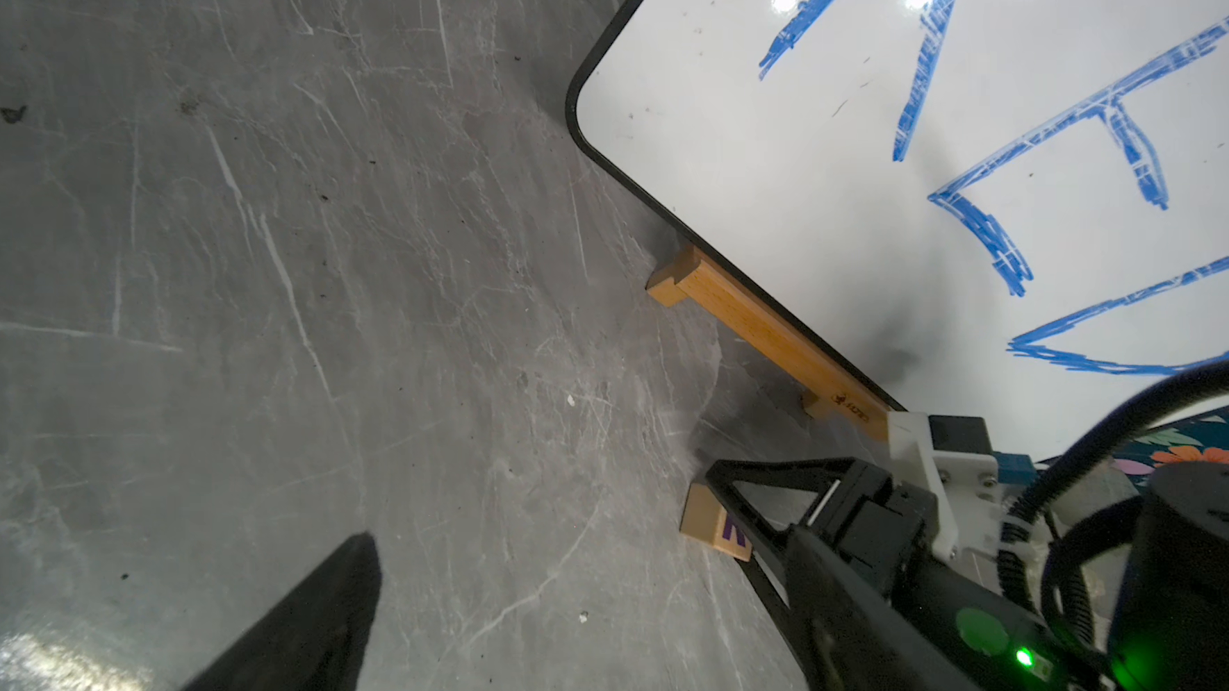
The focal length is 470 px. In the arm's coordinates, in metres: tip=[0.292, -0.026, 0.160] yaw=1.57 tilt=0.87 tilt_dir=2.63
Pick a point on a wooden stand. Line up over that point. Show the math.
Wooden stand: at (693, 277)
Going straight down, the gripper lands at: (430, 484)
Error right in the picture ≈ 0.114 m
Error up in the picture ≈ 0.096 m
Picture right, in the arm's axes = (cos(yaw), sin(yaw)) = (cos(1.57), sin(1.57)) = (0.001, 1.000)
Picture up, in the arm's axes = (-sin(yaw), cos(yaw)) = (-1.000, 0.001)
Move = error right · picture right + error up · picture up = 0.114 · (0.001, 1.000) + 0.096 · (-1.000, 0.001) = (-0.096, 0.114) m
Target = tip + move = (0.292, -0.026) + (-0.096, 0.114) = (0.196, 0.088) m
Length of the move = √((-0.096)² + 0.114²) = 0.149 m
Lined up to begin with (within 0.02 m)? 0.149 ≥ 0.02, so no
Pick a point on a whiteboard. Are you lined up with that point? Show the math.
Whiteboard: at (934, 86)
Going straight down, the gripper lands at: (430, 484)
Error right in the picture ≈ 0.154 m
Error up in the picture ≈ 0.151 m
Picture right, in the arm's axes = (cos(yaw), sin(yaw)) = (cos(1.57), sin(1.57)) = (0.001, 1.000)
Picture up, in the arm's axes = (-sin(yaw), cos(yaw)) = (-1.000, 0.001)
Move = error right · picture right + error up · picture up = 0.154 · (0.001, 1.000) + 0.151 · (-1.000, 0.001) = (-0.151, 0.154) m
Target = tip + move = (0.292, -0.026) + (-0.151, 0.154) = (0.141, 0.128) m
Length of the move = √((-0.151)² + 0.154²) = 0.216 m
Lined up (within 0.02 m)? 0.216 ≥ 0.02, so no
